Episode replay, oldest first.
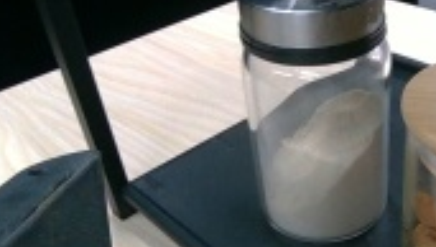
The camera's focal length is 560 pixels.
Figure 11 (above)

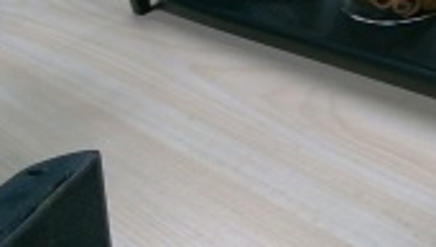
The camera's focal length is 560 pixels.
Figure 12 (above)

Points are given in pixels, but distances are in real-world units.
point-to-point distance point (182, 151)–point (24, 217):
164 mm
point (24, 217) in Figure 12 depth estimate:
74 mm
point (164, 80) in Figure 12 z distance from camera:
293 mm
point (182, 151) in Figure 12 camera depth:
237 mm
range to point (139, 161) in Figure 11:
315 mm
